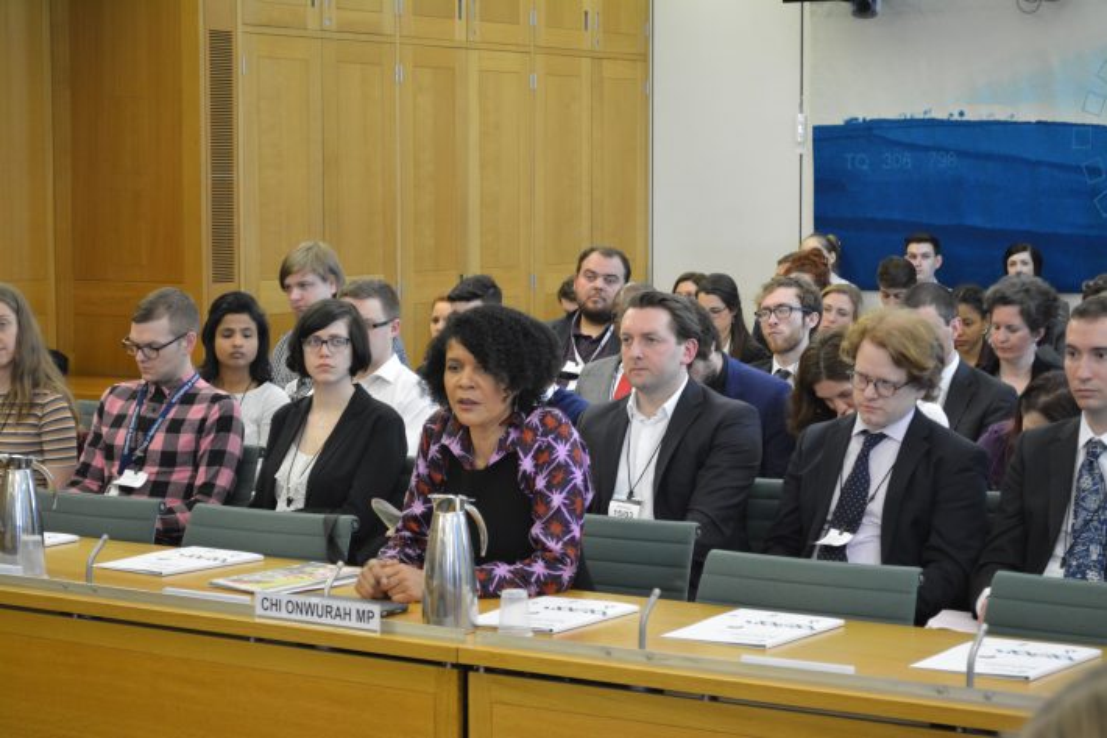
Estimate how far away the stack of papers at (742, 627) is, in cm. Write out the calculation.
Edges: (662, 635), (844, 620)
Physical size: about 37.1 cm
Size in the image = sqrt((844 - 662)^2 + (635 - 620)^2) = 183 px
Focal length: about 1510 px
Distance = focal length * physical size / size in the image = 1510 * 37.1 / 183 = 306.1 cm
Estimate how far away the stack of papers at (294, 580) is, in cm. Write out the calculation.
Edges: (210, 584), (359, 571)
Physical size: about 35.7 cm
Size in the image = sqrt((359 - 210)^2 + (584 - 571)^2) = 150 px
Distance = focal length * physical size / size in the image = 1510 * 35.7 / 150 = 359.4 cm
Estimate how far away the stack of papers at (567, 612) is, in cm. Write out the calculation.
Edges: (476, 624), (638, 606)
Physical size: about 34.6 cm
Size in the image = sqrt((638 - 476)^2 + (624 - 606)^2) = 163 px
Distance = focal length * physical size / size in the image = 1510 * 34.6 / 163 = 320.5 cm
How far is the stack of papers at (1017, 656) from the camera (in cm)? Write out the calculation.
Edges: (910, 667), (1100, 650)
Physical size: about 35.5 cm
Size in the image = sqrt((1100 - 910)^2 + (667 - 650)^2) = 191 px
Distance = focal length * physical size / size in the image = 1510 * 35.5 / 191 = 280.7 cm
